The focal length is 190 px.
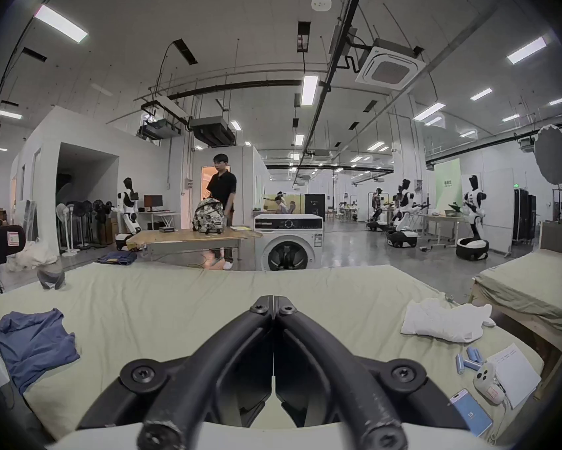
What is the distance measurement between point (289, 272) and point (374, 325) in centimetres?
61.9

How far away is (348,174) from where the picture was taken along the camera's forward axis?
764.6 centimetres

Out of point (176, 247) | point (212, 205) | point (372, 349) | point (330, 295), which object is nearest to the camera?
point (372, 349)

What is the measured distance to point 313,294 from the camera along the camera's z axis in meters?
0.79

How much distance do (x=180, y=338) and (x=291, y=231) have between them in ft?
4.06

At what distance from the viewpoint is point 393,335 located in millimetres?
450

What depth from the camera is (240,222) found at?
654.8 cm

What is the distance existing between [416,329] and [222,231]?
1398mm

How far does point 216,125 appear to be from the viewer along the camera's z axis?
4.84 m

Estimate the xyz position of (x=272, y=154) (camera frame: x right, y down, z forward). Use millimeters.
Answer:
(-366, -3129, 7931)

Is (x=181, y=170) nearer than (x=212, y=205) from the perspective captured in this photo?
No

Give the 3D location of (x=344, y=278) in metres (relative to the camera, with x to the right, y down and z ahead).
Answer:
(0.337, 0.287, 0.941)

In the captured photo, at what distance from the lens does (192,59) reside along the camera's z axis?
11.809 ft

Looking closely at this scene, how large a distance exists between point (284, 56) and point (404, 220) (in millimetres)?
5381

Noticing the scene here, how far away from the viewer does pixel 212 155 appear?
249.21 inches

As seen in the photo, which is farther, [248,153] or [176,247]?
[248,153]

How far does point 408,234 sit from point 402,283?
11.835ft

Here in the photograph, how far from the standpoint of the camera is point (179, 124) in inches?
209.86

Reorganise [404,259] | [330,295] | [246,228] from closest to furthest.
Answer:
[330,295] < [246,228] < [404,259]

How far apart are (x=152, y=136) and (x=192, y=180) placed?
223.9 centimetres

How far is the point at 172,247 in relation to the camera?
1.12 m

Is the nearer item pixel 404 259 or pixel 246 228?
pixel 246 228

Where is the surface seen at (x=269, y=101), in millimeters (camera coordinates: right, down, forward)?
(-409, -4958, 6478)
